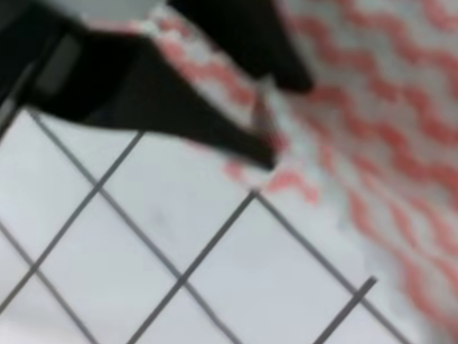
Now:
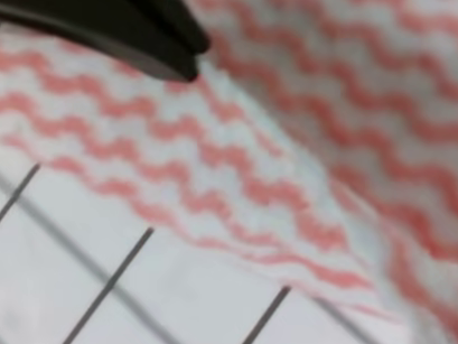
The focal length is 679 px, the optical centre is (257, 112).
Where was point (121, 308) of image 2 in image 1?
[262, 219]
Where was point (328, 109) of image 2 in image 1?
out of view
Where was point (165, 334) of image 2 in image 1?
[305, 246]
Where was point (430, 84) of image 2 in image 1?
out of view
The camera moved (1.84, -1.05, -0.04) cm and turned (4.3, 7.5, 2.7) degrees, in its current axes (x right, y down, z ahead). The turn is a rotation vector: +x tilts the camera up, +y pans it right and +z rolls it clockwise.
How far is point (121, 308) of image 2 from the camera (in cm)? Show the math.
In image 1: (262, 219)
Lens distortion: small
With the camera's turn undone = (262, 219) rotated by (-4.3, -7.5, -2.7) degrees = (178, 275)
Shift in x = 178 - 121 = 57 px
Pixels from centre = 178 - 257 = -79 px
Depth = (focal length * move right - pixels from centre * move ahead) / shift = (679 * 1.84 - (-79) * (-0.04)) / 57 = (1249.36 - 3.16) / 57 = 1246.2 / 57 = 21.9 cm
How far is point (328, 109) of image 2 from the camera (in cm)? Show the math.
In image 1: out of view, so can't triangulate
Depth ≈ 21.6 cm
